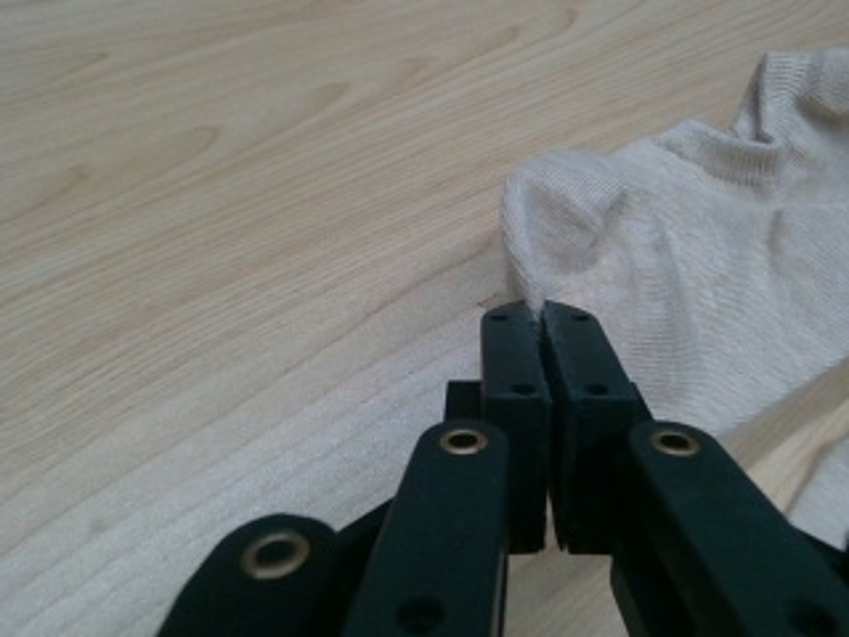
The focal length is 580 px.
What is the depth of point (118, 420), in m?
0.137
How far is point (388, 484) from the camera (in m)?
0.134
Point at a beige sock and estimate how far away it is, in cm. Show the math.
Position in the image: (744, 242)
Endpoints: (690, 122), (841, 356)
Span in the image = sqrt((841 - 690)^2 + (356 - 122)^2) = 278 px
True span: about 7.8 cm
Distance from the camera = focal length * true span / span in the image = 580 * 7.8 / 278 = 16.3 cm
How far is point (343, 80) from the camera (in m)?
0.220
